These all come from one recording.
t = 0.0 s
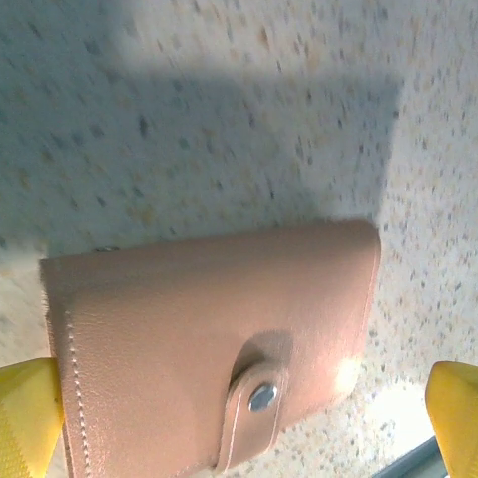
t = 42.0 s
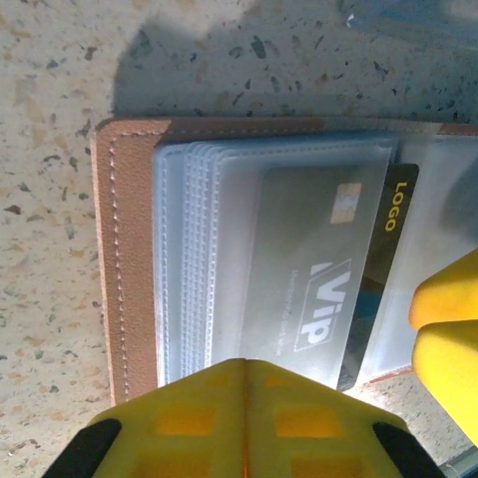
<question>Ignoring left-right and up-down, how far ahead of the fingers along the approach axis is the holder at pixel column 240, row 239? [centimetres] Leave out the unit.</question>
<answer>1.3</answer>
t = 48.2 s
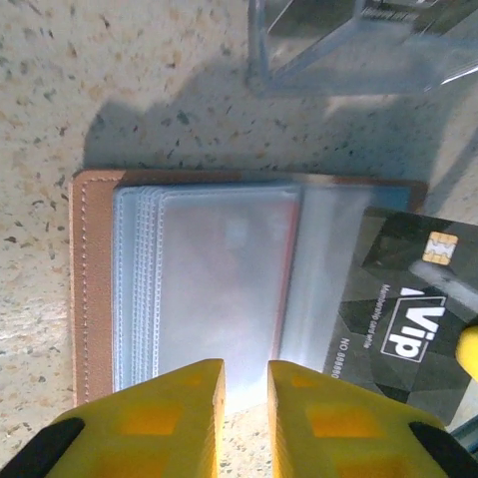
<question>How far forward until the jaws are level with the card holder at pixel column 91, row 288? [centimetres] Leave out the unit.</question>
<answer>3.3</answer>
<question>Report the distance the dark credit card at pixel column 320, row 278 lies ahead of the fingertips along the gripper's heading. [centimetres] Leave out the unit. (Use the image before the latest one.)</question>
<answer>2.6</answer>
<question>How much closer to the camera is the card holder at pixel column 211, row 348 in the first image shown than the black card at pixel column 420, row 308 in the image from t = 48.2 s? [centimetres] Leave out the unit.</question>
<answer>3.7</answer>
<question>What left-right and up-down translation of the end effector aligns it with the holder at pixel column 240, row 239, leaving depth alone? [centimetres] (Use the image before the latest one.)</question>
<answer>left: 0.1 and up: 3.1</answer>
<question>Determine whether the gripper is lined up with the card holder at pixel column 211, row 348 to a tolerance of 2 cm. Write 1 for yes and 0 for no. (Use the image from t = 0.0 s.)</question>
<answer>1</answer>
